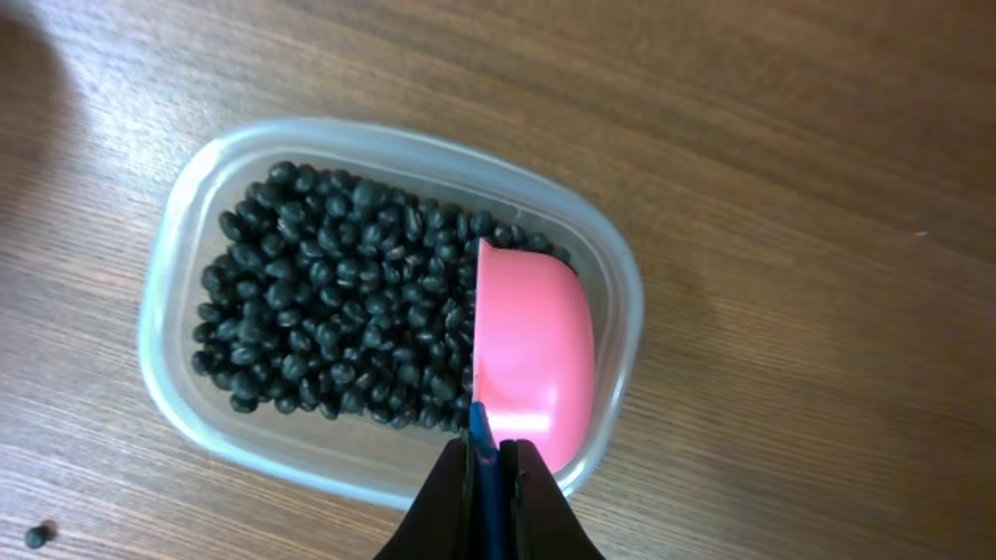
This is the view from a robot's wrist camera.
Prompt: my fingertips and the bowl near (344, 456): how far apart?
Response: 10.1 cm

